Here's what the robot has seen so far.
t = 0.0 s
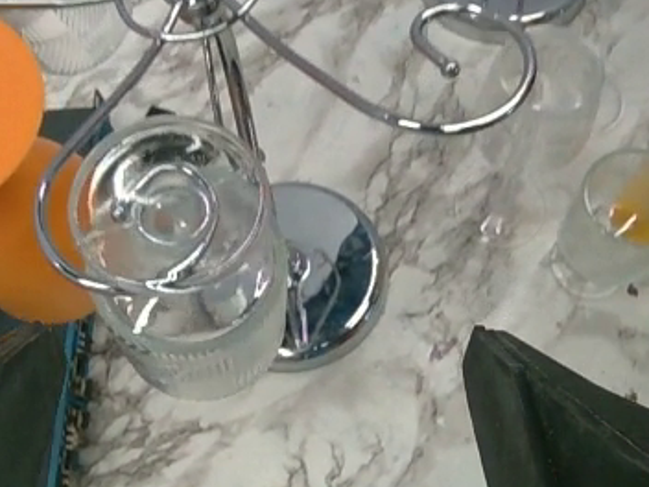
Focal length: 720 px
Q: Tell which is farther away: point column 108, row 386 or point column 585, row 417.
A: Point column 108, row 386 is farther.
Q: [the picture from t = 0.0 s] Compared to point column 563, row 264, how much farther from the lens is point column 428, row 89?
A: About 94mm.
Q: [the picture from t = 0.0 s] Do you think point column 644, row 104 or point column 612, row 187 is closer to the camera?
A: It's point column 612, row 187.
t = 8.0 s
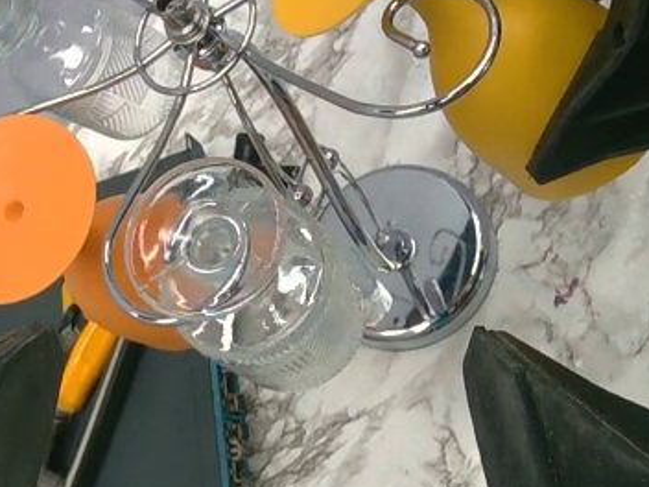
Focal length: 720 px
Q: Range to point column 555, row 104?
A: Around 295mm.
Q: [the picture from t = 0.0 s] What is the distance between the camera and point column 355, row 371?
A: 523mm, roughly.
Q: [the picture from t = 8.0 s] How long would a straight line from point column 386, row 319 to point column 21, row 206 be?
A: The distance is about 328mm.
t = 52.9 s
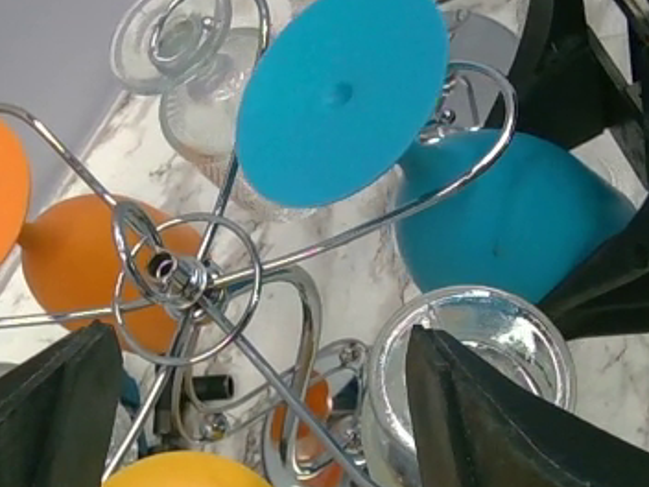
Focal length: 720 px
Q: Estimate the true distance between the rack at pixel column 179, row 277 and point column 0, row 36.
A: roughly 469mm
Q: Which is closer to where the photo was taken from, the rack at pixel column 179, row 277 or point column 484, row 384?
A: point column 484, row 384
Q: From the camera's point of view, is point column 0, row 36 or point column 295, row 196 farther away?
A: It would be point column 0, row 36.
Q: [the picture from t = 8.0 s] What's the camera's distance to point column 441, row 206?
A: Roughly 561mm.
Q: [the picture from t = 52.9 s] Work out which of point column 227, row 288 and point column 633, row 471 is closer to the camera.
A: Closer: point column 633, row 471
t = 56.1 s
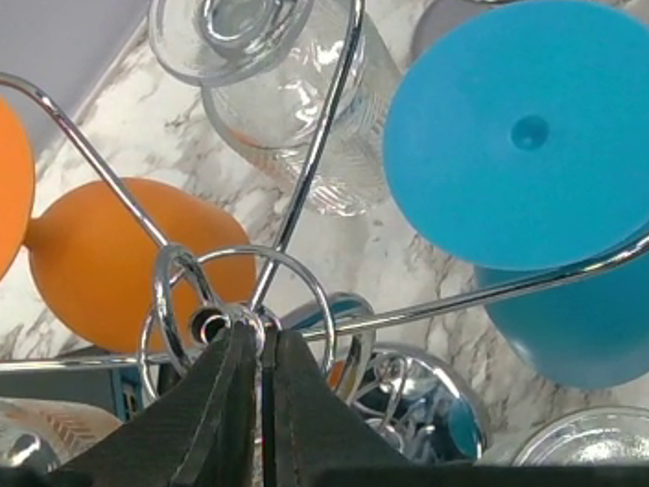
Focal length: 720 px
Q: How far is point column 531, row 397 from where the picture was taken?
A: Roughly 484mm.
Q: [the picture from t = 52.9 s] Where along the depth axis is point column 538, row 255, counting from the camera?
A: It's about 274mm away.
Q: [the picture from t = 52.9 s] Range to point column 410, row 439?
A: 190mm or so.
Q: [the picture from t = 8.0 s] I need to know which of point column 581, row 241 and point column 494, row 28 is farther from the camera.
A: It would be point column 581, row 241.
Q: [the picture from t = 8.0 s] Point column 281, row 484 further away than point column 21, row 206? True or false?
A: True.
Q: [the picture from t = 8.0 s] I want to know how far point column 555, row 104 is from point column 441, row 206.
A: About 267mm.
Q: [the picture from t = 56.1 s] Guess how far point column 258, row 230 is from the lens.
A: Maybe 566mm.
